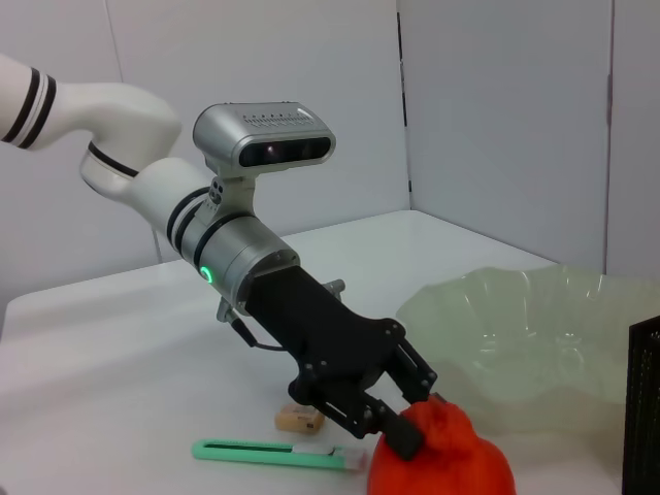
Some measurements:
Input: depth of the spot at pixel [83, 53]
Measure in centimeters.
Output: roughly 78.6cm
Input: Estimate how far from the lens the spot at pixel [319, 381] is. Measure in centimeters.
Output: roughly 34.5cm
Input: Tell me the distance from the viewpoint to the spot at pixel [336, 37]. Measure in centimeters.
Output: roughly 90.6cm
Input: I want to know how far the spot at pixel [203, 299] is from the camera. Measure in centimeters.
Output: roughly 73.3cm
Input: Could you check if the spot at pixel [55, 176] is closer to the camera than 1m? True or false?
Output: true
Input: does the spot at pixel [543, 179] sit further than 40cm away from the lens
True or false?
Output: true
